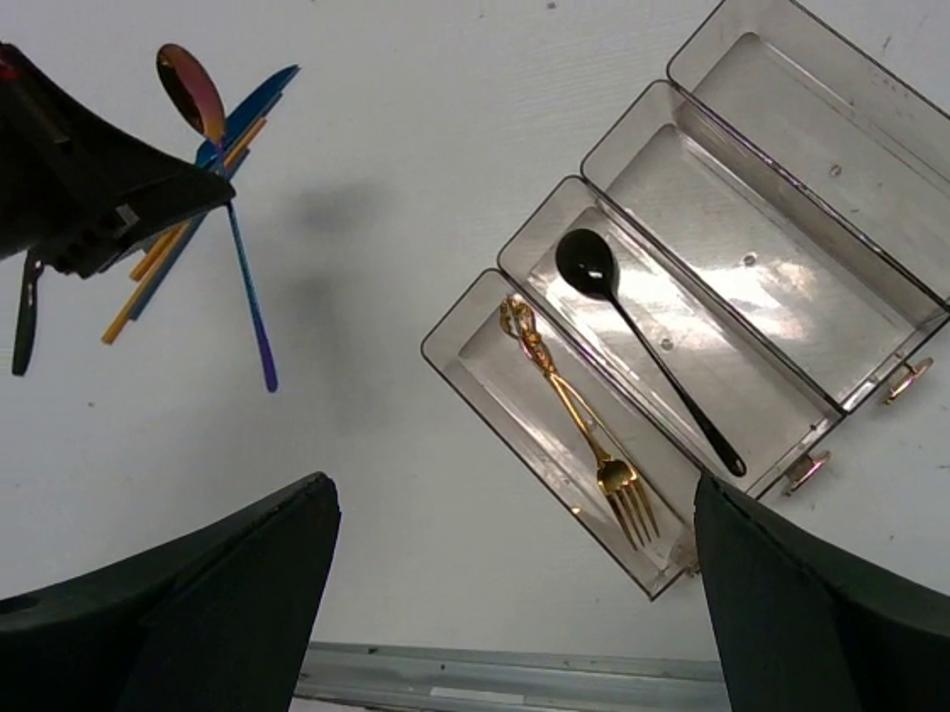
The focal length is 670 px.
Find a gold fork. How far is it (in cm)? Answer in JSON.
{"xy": [620, 482], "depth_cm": 46.9}
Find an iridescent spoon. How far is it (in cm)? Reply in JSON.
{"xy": [194, 94], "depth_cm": 38.4}
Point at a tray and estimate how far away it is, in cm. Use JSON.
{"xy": [484, 365], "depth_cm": 50.4}
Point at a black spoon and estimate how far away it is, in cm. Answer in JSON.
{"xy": [586, 263], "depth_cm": 47.9}
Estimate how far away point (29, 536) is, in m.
0.633
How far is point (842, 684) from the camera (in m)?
0.078
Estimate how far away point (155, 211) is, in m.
0.355
